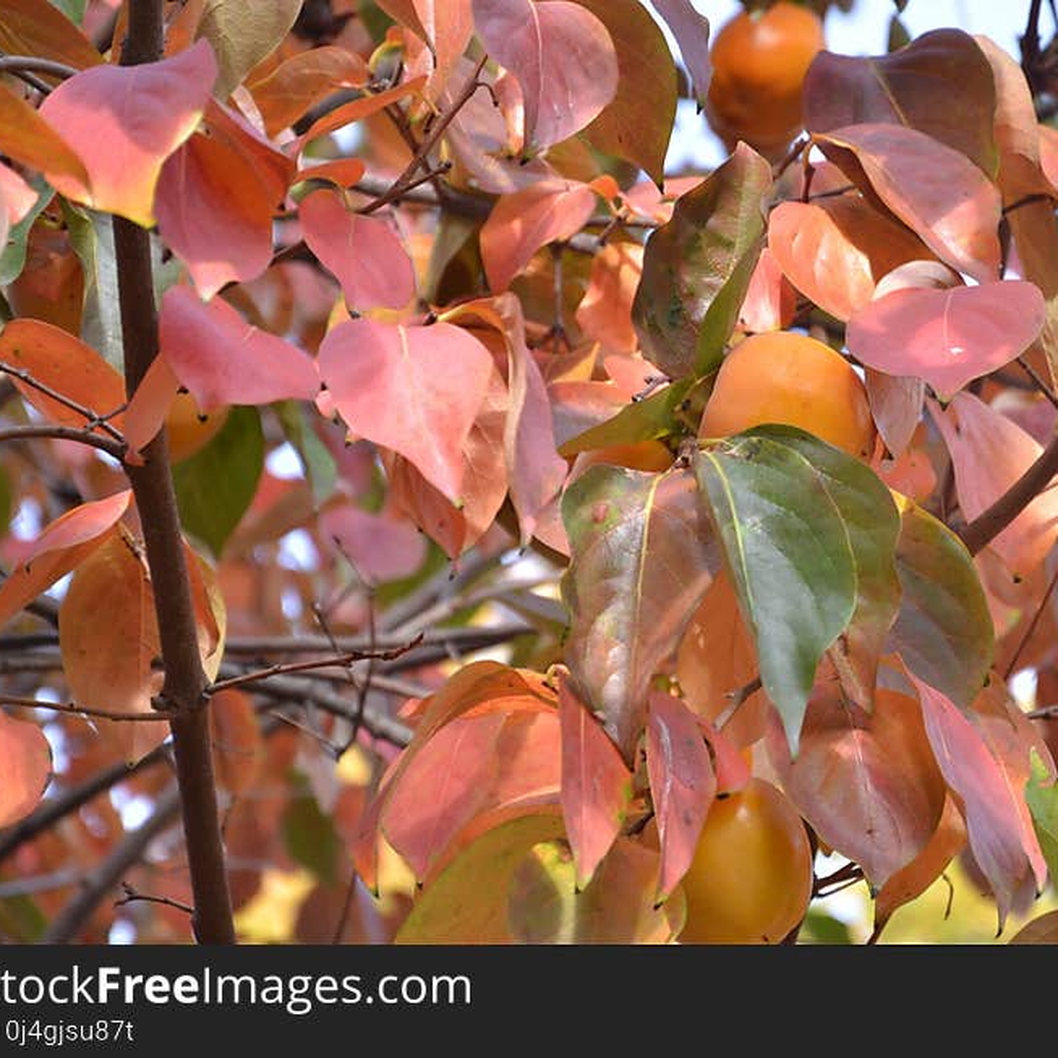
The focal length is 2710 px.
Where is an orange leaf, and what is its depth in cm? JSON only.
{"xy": [588, 784], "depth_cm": 95.3}
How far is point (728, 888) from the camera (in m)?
1.01
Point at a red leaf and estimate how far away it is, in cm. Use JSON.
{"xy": [984, 799], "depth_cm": 98.1}
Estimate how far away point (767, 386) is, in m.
1.02
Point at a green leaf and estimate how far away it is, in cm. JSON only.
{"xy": [793, 546], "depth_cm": 93.5}
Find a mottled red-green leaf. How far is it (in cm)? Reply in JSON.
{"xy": [632, 585], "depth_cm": 96.6}
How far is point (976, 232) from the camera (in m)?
1.07
